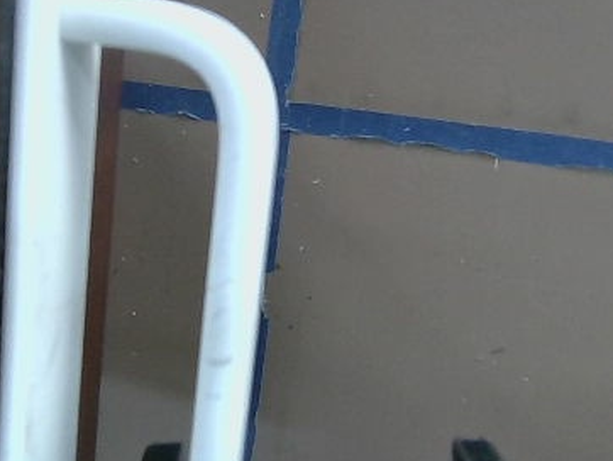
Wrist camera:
- Is the spot at (151,244) at a shallower depth than the spot at (0,180)?
[a] Yes [b] No
- [b]
- What's the depth to the spot at (232,156)?
[a] 2 inches [b] 4 inches [c] 9 inches
- [b]
- Distance between the spot at (132,231) and the spot at (425,299) please
[a] 2 inches [b] 1 inch [c] 8 inches [d] 4 inches
- [d]
